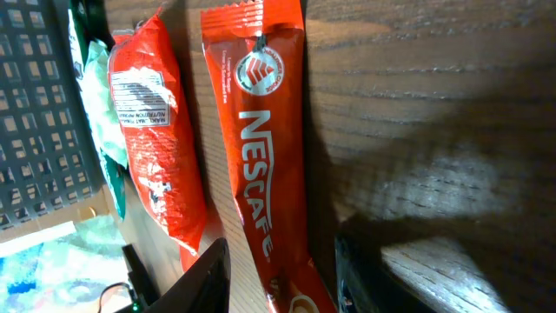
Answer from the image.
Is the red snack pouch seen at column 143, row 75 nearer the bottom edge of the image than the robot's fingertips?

no

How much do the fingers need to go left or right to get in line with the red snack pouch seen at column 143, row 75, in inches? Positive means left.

2.8

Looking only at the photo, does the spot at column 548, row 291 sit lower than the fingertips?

yes

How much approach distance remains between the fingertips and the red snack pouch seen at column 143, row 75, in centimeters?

8.2

